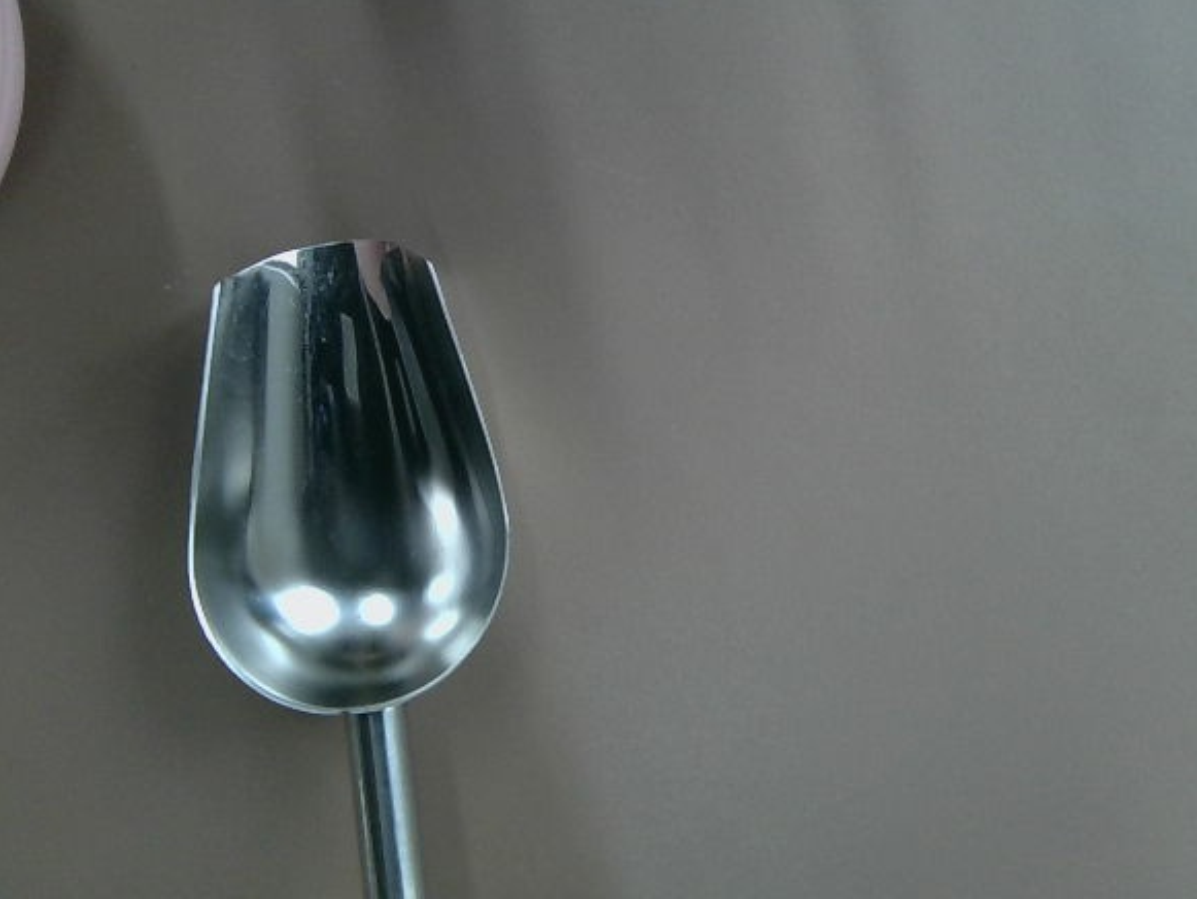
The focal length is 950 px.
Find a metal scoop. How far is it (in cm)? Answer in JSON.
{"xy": [349, 516], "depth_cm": 29.6}
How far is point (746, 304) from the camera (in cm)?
32.8
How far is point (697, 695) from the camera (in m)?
0.338
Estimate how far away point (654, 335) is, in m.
0.328
